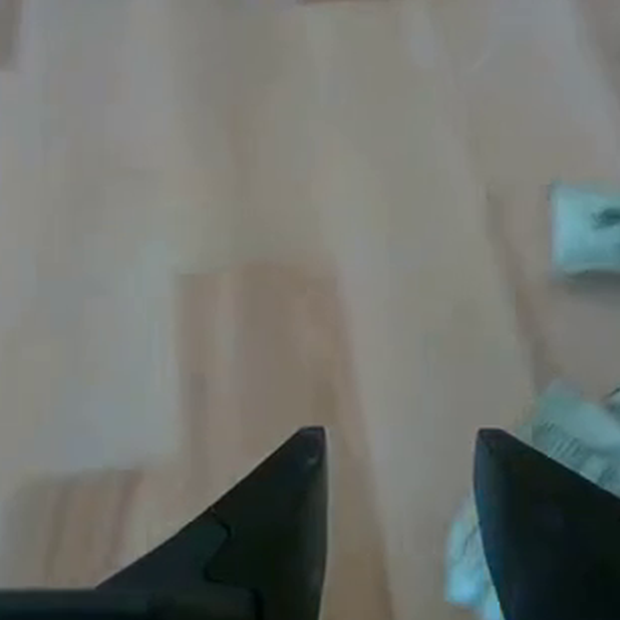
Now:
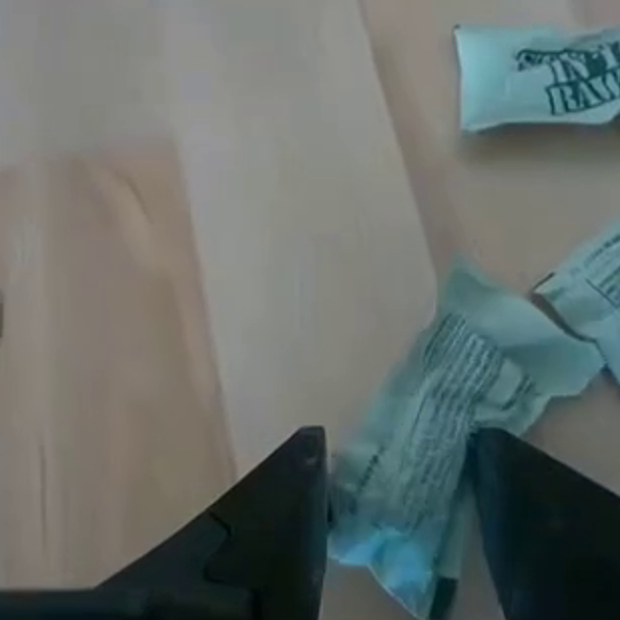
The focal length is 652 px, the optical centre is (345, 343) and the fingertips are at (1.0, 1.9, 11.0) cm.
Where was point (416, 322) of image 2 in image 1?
[517, 420]
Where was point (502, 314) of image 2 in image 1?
[583, 417]
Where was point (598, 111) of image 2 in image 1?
out of view
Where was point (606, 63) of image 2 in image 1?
out of view
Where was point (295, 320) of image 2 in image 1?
[428, 414]
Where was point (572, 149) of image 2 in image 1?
out of view
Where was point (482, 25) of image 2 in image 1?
[570, 187]
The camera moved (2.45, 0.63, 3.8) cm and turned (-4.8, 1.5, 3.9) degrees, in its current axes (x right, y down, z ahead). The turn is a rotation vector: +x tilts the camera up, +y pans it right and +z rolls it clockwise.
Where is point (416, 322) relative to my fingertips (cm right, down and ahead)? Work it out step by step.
Match in image 1: (517, 420)
Lens distortion: small
Without the rotation = (517, 420) rotated by (4.8, -1.5, -3.9) degrees = (501, 354)
Disparity in x = 501 - 416 = 85 px
Pixels from centre = 501 - 345 = 156 px
Depth = (focal length × move right - pixels from centre × move ahead) / disparity = (652 × 2.45 - 156 × 3.8) / 85 = (1597.4 - 592.8) / 85 = 1004.6 / 85 = 11.8 cm
Right of the camera = (x - centre x) × depth / focal length = (416 - 345) × 11.8 / 652 = 1.3 cm
Down from the camera = (y - centre y) × depth / focal length = (322 - 343) × 11.8 / 652 = -0.4 cm
From the fingertips = (right, down, depth) - fingertips = (1.3, -0.4, 11.8) - (1.0, 1.9, 11.0) = (0.3, -2.3, 0.8) cm
Would the fingertips close on that exact spot? no
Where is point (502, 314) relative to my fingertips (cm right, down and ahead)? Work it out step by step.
Match in image 1: (583, 417)
Lens distortion: small
Without the rotation = (583, 417) rotated by (4.8, -1.5, -3.9) degrees = (565, 346)
Disparity in x = 565 - 502 = 63 px
Pixels from centre = 565 - 345 = 220 px
Depth = (focal length × move right - pixels from centre × move ahead) / disparity = (652 × 2.45 - 220 × 3.8) / 63 = (1597.4 - 836) / 63 = 761.4 / 63 = 12.1 cm
Right of the camera = (x - centre x) × depth / focal length = (502 - 345) × 12.1 / 652 = 2.9 cm
Down from the camera = (y - centre y) × depth / focal length = (314 - 343) × 12.1 / 652 = -0.5 cm
From the fingertips = (right, down, depth) - fingertips = (2.9, -0.5, 12.1) - (1.0, 1.9, 11.0) = (1.9, -2.4, 1.1) cm
Would the fingertips close on that exact spot? no
